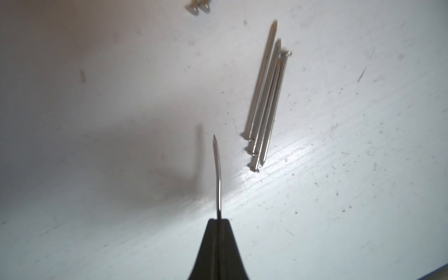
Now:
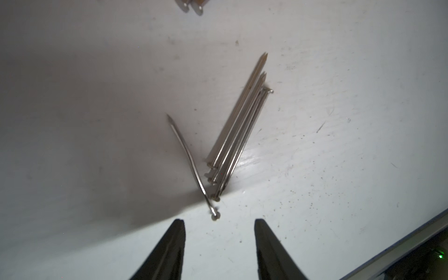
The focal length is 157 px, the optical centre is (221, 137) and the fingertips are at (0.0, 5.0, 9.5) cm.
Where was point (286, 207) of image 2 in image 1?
[342, 171]
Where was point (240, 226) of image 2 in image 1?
[291, 196]
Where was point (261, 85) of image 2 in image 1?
[278, 52]
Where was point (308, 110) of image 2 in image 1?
[339, 61]
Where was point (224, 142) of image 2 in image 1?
[254, 115]
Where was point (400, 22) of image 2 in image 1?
out of view
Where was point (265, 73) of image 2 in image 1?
[279, 39]
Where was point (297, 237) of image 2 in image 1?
[367, 206]
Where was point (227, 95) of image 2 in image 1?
[248, 71]
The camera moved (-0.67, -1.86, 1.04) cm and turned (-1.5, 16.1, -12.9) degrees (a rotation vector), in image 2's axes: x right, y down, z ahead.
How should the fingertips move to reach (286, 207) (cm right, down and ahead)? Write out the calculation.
Same point in image 1: (342, 171)
Lens distortion: small, but non-square pixels can throw off triangulation
Estimated depth ≈ 13.9 cm
Right of the camera ≈ 5.8 cm
Down from the camera ≈ 5.8 cm
From the fingertips = (right, down, depth) - fingertips = (5.8, 5.8, 13.9) - (0.0, 5.0, 9.5) = (5.8, 0.8, 4.4) cm
Would the fingertips close on that exact spot? no
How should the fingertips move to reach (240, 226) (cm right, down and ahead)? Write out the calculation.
Same point in image 1: (291, 196)
Lens distortion: small
Corrected for the turn = (291, 196) rotated by (1.5, -16.1, 12.9) degrees = (230, 196)
Parallax in y = 196 - 226 = -30 px
Pixels from centre = 196 - 137 = 59 px
Depth = (focal length · move down - pixels from centre · move ahead) / parallax = (157 · (-1.86) - 59 · 1.04) / (-30) = (-292.02 - 61.36) / (-30) = -353.38 / (-30) = 11.8 cm
Right of the camera ≈ 1.4 cm
Down from the camera ≈ 6.3 cm
From the fingertips = (right, down, depth) - fingertips = (1.4, 6.3, 11.8) - (0.0, 5.0, 9.5) = (1.4, 1.3, 2.3) cm
Would the fingertips close on that exact spot? no
